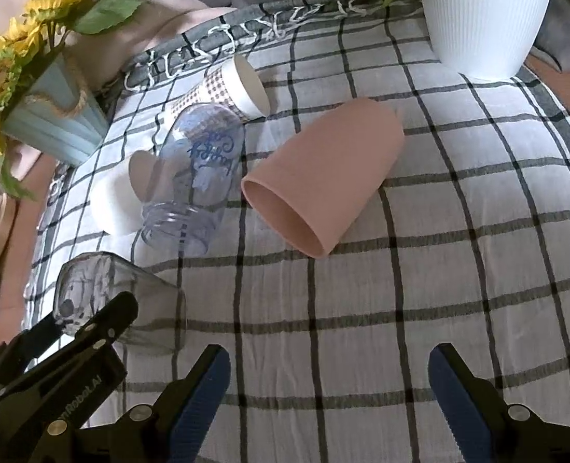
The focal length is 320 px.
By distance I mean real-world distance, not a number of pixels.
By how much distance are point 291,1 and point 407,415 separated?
487 millimetres

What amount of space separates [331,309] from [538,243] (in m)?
0.16

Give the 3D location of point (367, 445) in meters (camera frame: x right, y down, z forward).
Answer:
(0.047, 0.131, 0.160)

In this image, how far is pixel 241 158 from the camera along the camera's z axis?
29.9 cm

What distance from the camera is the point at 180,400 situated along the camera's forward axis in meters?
0.08

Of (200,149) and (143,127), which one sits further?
(143,127)

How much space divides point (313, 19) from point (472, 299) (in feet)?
1.31

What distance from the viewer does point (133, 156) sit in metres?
0.26

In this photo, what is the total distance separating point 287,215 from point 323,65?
209 millimetres

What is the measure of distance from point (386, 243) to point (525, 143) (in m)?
0.16

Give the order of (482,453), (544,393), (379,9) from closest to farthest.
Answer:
(482,453) → (544,393) → (379,9)

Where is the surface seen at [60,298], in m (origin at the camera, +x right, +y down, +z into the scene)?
(-0.160, 0.041, 0.181)

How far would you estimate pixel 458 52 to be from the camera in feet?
0.83

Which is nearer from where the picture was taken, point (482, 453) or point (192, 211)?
point (482, 453)

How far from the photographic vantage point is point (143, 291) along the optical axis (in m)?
0.21

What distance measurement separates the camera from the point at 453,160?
229 millimetres

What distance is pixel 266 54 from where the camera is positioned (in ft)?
1.24

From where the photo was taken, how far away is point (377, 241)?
220mm

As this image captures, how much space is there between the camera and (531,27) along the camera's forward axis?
18.7 cm

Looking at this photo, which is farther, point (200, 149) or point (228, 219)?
point (228, 219)

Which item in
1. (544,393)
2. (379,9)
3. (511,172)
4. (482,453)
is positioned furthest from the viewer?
(379,9)

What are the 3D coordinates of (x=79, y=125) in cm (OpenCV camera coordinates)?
(-30.4, -15.9, 37.8)

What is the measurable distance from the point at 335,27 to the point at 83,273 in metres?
0.40
